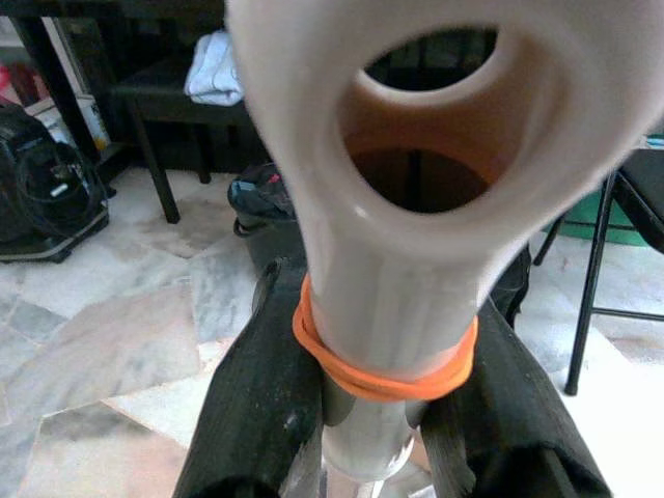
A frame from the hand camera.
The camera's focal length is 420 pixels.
measured distance the brush handle located at (x=384, y=208) to the spot at pixel (x=639, y=435) = 101.5 centimetres
the spot at pixel (x=199, y=360) depth = 95.7 centimetres
the spot at pixel (x=26, y=469) / the spot at pixel (x=281, y=295) distance = 100.3 centimetres
camera-to-spot at pixel (x=639, y=435) distance = 80.5 centimetres
less depth (the brush handle located at (x=384, y=208) vs the spot at pixel (x=26, y=469)) = the brush handle located at (x=384, y=208)
